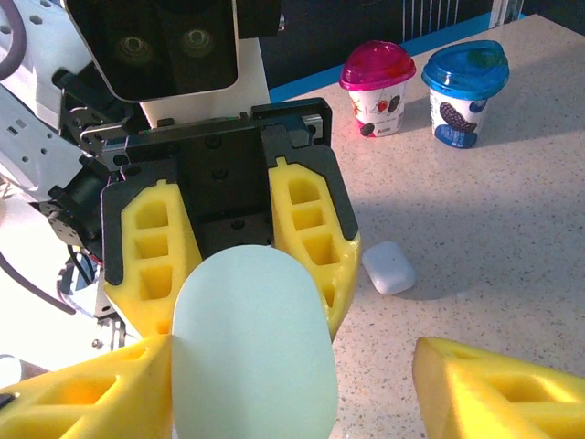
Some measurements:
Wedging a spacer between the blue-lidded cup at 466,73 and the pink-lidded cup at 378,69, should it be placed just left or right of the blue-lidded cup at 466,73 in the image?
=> Left.
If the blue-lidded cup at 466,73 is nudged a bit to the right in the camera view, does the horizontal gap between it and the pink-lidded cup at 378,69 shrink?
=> No.
